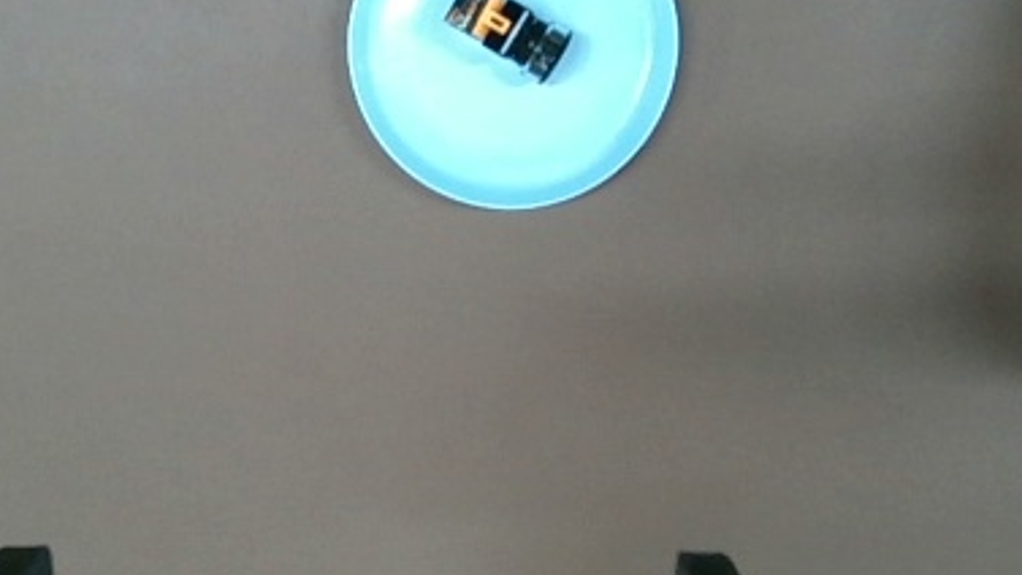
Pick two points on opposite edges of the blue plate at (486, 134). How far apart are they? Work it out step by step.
True size: about 18.5 cm
Opposite edges: (348, 42), (676, 42)
Apparent size = 676 - 348 = 328 px
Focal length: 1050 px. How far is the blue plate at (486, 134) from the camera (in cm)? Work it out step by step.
Depth = focal length * true size / apparent size = 1050 * 18.5 / 328 = 59.2 cm
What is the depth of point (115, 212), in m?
0.64
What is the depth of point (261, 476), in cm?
65.9
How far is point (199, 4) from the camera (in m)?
0.62
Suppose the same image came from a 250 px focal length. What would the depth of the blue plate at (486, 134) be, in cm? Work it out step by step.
Depth = focal length * true size / apparent size = 250 * 18.5 / 328 = 14.1 cm
